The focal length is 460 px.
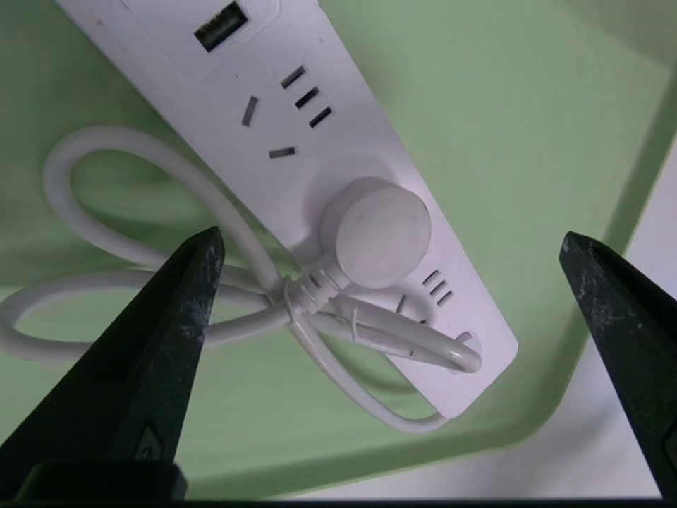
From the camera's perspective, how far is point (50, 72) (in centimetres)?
12.1

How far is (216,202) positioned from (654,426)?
11.3cm

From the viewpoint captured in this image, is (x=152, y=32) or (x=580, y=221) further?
(x=580, y=221)

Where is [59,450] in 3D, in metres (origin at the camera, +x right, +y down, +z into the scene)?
(-0.039, 0.027, 0.064)

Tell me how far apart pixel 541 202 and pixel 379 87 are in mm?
110

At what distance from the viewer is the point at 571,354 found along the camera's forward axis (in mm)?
280

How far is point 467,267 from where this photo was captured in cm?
17.1

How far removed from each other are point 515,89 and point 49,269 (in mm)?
185

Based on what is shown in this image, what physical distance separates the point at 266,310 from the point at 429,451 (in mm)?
166

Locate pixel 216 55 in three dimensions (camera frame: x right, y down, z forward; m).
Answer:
(-0.029, -0.047, 0.108)

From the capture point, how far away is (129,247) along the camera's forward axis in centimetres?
13.7

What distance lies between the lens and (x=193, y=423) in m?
0.18

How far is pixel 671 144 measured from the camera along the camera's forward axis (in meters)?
0.23

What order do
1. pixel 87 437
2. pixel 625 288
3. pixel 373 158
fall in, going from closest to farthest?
pixel 87 437
pixel 625 288
pixel 373 158

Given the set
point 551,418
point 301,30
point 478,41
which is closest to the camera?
point 301,30

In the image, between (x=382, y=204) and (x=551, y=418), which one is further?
(x=551, y=418)

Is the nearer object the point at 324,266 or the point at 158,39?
the point at 158,39

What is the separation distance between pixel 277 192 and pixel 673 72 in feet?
0.76

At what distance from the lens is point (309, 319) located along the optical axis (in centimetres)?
14.4

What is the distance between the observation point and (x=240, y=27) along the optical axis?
10.8 centimetres

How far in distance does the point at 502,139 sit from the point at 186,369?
0.530 ft

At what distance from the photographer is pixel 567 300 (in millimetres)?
261

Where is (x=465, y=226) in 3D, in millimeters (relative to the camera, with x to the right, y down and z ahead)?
(58, -13, 205)
